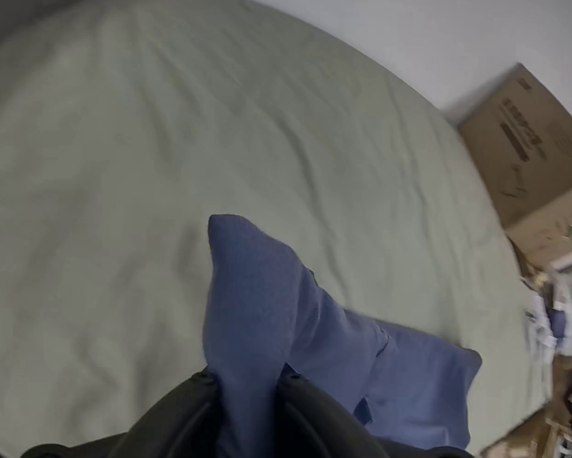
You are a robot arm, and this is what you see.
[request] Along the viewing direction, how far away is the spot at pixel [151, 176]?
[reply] 237 mm
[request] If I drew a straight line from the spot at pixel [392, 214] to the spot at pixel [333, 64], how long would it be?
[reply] 464 mm
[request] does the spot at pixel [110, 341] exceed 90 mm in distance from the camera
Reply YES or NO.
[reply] YES
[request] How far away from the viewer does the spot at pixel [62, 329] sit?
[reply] 141 mm
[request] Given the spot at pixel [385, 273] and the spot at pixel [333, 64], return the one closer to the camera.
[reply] the spot at pixel [385, 273]
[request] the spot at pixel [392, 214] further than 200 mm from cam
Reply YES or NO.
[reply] YES
